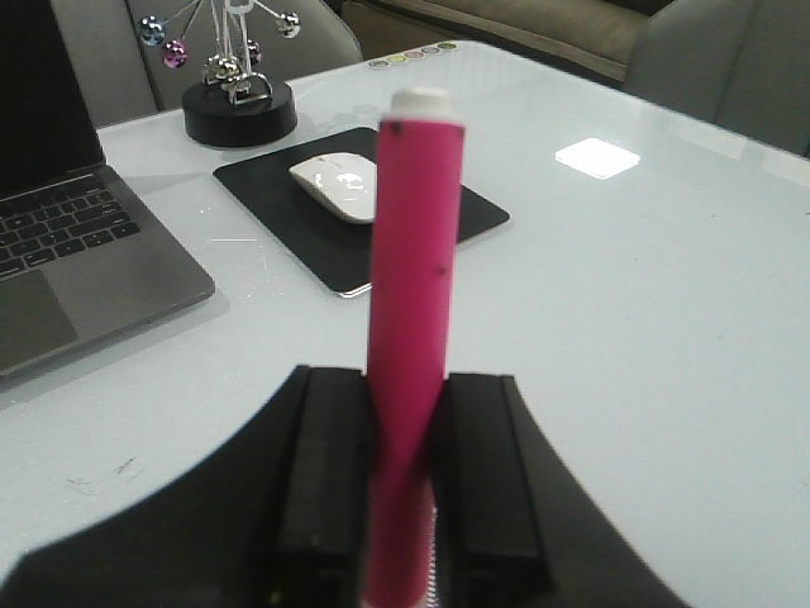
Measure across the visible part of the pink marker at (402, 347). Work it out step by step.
Actual size ≈ 1.3 cm
Endpoints: (369, 346), (445, 350)
Size in the image = √((445 − 369)² + (350 − 346)²) = 76 px
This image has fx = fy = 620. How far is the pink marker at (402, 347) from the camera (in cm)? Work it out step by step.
Distance from the camera = focal length × actual size ÷ size in the image = 620 × 1.3 ÷ 76 = 10.6 cm
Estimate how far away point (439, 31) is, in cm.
137.1
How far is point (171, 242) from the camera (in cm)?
43.8
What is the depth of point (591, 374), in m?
0.356
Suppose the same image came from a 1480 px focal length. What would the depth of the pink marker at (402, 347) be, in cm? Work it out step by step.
Distance from the camera = focal length × actual size ÷ size in the image = 1480 × 1.3 ÷ 76 = 25.3 cm
